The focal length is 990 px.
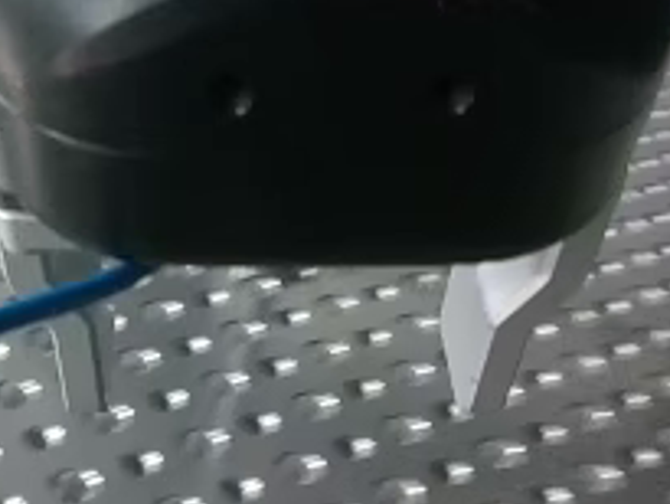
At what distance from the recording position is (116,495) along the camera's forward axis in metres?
0.18

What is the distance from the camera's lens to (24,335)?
0.21 m

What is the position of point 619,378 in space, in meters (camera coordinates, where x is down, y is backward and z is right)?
(0.030, -0.244, 0.067)

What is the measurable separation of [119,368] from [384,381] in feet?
0.19

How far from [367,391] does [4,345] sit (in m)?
0.08

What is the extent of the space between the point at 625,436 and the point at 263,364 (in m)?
0.08

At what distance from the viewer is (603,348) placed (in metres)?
0.25

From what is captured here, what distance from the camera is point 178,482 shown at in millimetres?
182

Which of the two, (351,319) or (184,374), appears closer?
(184,374)

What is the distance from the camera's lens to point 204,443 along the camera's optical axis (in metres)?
0.19

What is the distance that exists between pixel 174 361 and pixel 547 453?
81 mm

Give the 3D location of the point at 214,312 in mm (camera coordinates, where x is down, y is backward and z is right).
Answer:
(14, -231, -28)

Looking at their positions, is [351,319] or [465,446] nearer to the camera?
[465,446]

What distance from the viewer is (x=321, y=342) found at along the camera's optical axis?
0.23 meters

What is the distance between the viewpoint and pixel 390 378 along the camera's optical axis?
8.84 inches

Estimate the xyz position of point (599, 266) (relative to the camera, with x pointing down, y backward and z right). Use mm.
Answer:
(5, -289, 73)

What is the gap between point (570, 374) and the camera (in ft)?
0.79

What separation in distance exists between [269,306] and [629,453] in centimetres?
8.6

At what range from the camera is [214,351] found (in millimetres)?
218

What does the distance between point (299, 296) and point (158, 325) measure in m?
0.04
